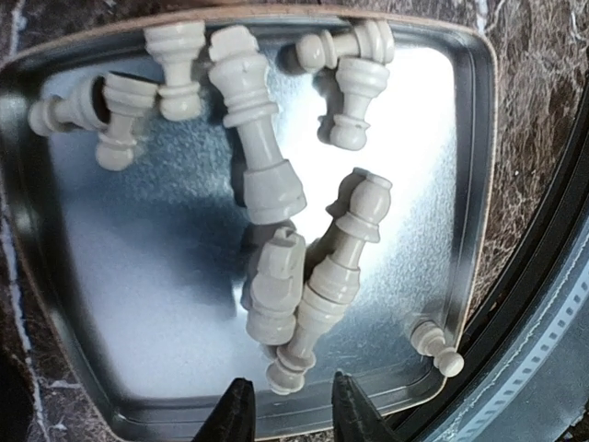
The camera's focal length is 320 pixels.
Prompt: Camera distance of the surface at <470, 122>, in metres? Just the number.
Response: 0.10

Prompt: How far does the surface at <353, 200> lie from the point of view of this shot, in metres? Just the number.
Response: 0.10

Prompt: Checking: how far is the surface at <176, 288> from my camera right now, in metres? Just the number.
Response: 0.11

Prompt: What depth would a depth sensor at the camera report for the surface at <331, 254>, in metres? Just the number.
Response: 0.10

Prompt: Compute the depth of the surface at <96, 309> in camera coordinates. Report lengths in metres. Just the number.
Response: 0.10

